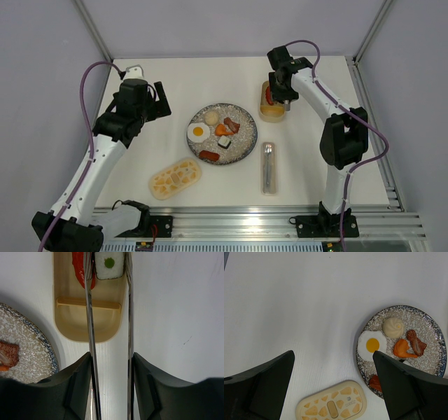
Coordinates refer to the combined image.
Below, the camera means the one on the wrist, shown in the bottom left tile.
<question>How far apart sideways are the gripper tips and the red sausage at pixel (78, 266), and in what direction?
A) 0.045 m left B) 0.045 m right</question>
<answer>A) 0.045 m left</answer>
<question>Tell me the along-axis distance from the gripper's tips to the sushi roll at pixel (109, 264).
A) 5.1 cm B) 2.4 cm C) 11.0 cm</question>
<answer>C) 11.0 cm</answer>
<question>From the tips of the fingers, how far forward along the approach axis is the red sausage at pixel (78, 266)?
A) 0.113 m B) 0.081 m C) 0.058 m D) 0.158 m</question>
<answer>A) 0.113 m</answer>
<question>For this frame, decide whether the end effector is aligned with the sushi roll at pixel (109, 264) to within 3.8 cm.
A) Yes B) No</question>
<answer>B) No</answer>
